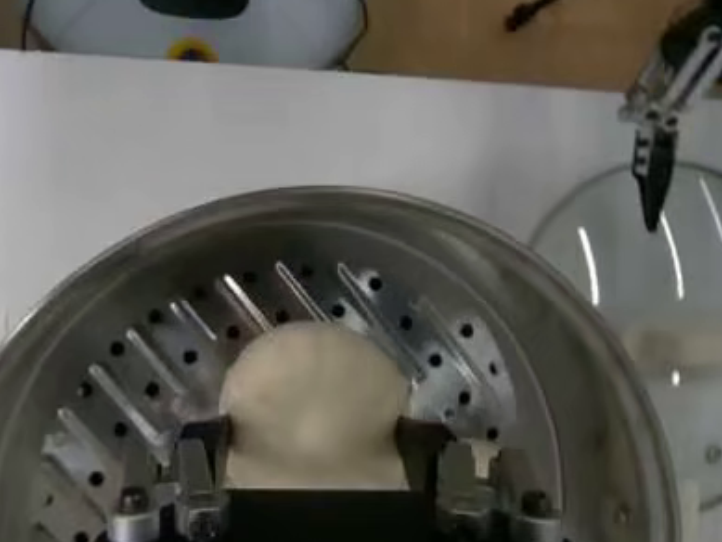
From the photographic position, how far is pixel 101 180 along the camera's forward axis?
39.9 cm

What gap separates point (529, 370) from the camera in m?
0.31

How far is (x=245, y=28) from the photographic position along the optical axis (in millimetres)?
959

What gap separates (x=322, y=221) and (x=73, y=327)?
0.12 meters

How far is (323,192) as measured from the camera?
22.9 centimetres

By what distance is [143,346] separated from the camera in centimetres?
26.6

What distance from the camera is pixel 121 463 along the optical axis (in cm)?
26.2

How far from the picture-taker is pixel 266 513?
149 millimetres

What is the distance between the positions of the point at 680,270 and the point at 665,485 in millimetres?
309

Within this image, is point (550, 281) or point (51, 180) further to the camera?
point (51, 180)

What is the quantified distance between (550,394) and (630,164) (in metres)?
0.28

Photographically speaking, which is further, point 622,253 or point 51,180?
point 622,253

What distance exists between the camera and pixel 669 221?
0.53 meters

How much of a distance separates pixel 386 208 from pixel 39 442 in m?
0.18

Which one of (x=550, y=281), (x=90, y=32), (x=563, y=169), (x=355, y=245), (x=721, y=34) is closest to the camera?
(x=550, y=281)

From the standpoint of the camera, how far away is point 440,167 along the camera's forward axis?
0.47 metres

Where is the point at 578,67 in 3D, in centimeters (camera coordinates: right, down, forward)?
(46.6, -44.2, 140.2)

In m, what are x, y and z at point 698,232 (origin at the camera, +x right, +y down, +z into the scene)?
(0.273, -0.030, 0.533)

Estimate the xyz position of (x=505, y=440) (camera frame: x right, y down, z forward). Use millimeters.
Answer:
(73, 87, 319)

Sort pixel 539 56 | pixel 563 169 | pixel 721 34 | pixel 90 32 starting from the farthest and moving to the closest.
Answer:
pixel 539 56 > pixel 90 32 > pixel 563 169 > pixel 721 34

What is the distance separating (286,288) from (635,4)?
1451 millimetres

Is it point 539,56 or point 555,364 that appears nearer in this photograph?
point 555,364

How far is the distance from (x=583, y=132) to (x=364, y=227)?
0.987ft
